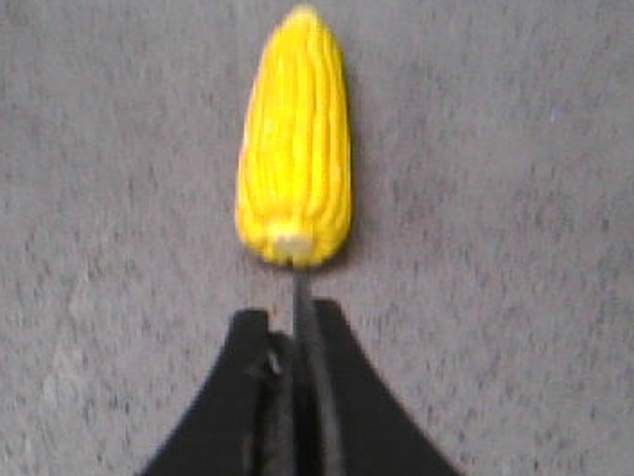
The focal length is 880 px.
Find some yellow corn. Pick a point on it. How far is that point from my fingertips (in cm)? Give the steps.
Where the fingertips would meet: pixel (295, 374), depth ≈ 11.7 cm
Yellow corn: pixel (291, 211), depth ≈ 37.0 cm
Forward = object depth - fingertip depth = 37.0 - 11.7 = 25.3 cm
Right of the fingertips ≈ 0.5 cm
Down from the fingertips ≈ 0.1 cm
Straight-line distance = √(forward² + right² + down²) = √(25.3² + 0.5² + 0.1²) = 25.3 cm
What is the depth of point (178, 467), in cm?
7.7
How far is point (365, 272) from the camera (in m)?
0.393
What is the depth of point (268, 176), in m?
0.380
